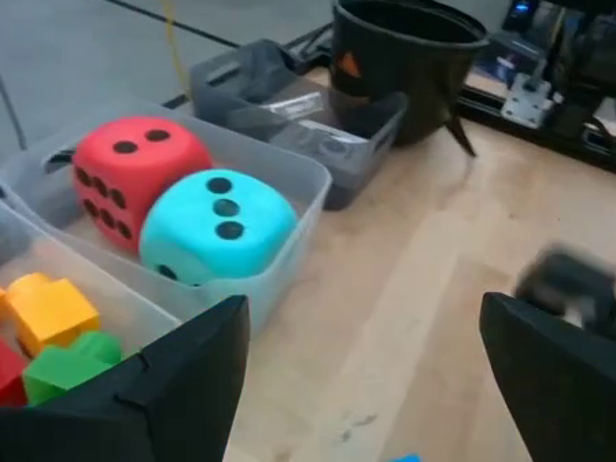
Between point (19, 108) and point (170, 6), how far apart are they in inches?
57.71

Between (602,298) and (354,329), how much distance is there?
6.72 inches

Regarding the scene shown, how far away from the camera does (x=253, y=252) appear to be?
26.9 centimetres

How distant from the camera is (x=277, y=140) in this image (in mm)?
417

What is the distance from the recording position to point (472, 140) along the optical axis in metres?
0.574

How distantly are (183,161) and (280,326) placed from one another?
0.139 metres

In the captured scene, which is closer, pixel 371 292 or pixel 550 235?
pixel 371 292

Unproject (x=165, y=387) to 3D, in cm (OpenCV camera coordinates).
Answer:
(-2.0, 2.2, 6.4)

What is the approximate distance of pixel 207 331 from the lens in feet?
0.277

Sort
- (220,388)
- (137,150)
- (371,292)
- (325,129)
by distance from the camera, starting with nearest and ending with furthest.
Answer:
1. (220,388)
2. (137,150)
3. (371,292)
4. (325,129)

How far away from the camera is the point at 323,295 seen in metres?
0.354

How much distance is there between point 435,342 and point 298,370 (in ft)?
0.356

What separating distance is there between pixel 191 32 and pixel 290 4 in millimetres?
962

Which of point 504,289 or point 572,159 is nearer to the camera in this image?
point 504,289

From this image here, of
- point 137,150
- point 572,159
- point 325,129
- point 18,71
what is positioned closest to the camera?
point 137,150

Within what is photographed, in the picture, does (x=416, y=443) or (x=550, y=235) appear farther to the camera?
(x=550, y=235)

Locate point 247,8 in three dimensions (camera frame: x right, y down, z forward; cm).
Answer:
(-42.5, -157.0, 313.9)

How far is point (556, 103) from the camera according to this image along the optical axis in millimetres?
580

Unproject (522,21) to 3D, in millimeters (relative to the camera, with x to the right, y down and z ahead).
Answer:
(1639, -1608, 3327)

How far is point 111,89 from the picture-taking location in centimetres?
215.9

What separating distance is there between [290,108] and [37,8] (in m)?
3.081

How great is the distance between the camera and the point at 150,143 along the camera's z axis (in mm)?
329

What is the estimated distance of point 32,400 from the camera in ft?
0.708
